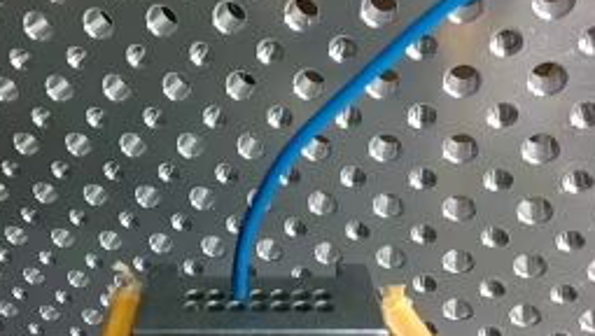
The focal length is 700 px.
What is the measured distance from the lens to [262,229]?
0.755 ft

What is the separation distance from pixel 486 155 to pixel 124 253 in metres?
0.131

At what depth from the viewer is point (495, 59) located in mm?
183

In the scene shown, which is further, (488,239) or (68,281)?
(68,281)

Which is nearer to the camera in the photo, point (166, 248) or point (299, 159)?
point (299, 159)

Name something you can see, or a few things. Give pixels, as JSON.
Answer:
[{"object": "blue cable", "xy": [358, 80]}]

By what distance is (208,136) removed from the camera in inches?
8.45

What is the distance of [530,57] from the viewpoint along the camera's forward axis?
7.11 inches

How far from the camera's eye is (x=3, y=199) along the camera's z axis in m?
0.250

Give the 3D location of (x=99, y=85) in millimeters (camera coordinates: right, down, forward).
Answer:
(-61, -25, 213)

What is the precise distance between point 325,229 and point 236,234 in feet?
0.101

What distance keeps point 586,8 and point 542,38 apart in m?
0.011

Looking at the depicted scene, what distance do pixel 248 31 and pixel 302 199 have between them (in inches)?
2.20

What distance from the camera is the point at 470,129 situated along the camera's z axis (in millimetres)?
195

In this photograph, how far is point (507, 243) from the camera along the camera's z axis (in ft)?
0.695

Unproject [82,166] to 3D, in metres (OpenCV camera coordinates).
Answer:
(-0.072, -0.001, 0.233)

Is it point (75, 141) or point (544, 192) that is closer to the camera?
point (544, 192)

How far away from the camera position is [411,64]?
188 millimetres
